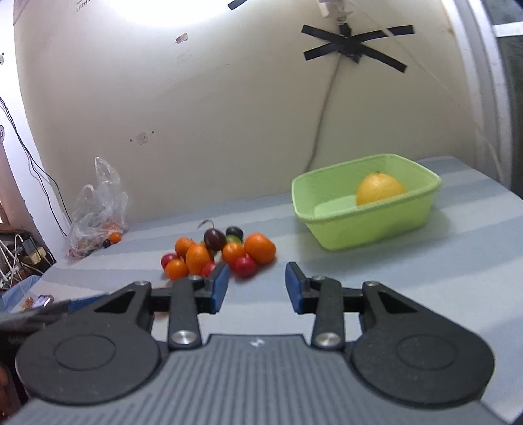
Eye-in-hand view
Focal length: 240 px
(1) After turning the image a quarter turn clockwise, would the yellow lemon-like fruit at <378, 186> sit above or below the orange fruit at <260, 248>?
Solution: below
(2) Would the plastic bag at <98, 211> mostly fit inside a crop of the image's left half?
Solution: yes
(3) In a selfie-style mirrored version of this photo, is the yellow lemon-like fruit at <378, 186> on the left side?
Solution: yes
